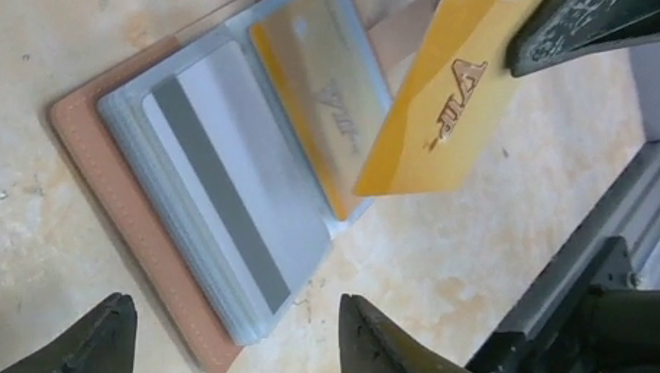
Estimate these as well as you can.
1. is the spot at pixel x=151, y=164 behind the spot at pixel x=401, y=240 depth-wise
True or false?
false
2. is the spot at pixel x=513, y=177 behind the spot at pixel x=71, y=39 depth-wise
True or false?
true
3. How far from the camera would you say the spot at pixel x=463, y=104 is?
0.218 meters
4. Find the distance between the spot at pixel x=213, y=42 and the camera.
0.213 meters
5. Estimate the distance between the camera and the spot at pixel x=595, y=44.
0.219 meters
